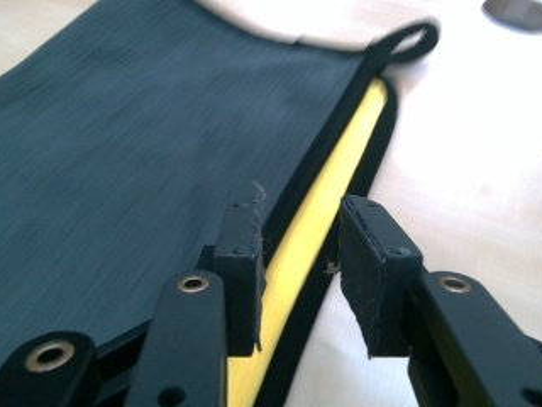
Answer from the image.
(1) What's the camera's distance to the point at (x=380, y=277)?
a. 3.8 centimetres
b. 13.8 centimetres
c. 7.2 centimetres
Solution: c. 7.2 centimetres
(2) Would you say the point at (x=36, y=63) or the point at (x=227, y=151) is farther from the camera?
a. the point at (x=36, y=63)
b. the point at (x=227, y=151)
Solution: a. the point at (x=36, y=63)
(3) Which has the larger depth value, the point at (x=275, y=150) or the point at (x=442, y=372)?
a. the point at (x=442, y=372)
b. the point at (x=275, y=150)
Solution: b. the point at (x=275, y=150)
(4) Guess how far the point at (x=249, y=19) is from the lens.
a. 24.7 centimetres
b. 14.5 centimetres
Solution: a. 24.7 centimetres
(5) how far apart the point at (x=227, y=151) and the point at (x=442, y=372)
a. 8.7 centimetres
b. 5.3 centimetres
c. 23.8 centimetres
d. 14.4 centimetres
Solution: d. 14.4 centimetres
